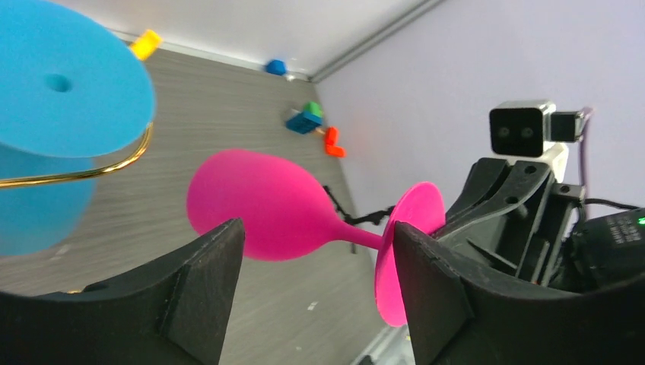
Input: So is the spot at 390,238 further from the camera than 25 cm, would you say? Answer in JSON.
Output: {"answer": false}
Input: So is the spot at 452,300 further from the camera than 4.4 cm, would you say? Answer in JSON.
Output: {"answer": true}
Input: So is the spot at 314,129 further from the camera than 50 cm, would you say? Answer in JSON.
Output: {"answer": true}
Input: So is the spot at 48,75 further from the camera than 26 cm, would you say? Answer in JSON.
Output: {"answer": false}
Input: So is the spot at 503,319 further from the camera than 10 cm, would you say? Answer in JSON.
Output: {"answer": false}
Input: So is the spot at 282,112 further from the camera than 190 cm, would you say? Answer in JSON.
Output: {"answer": false}
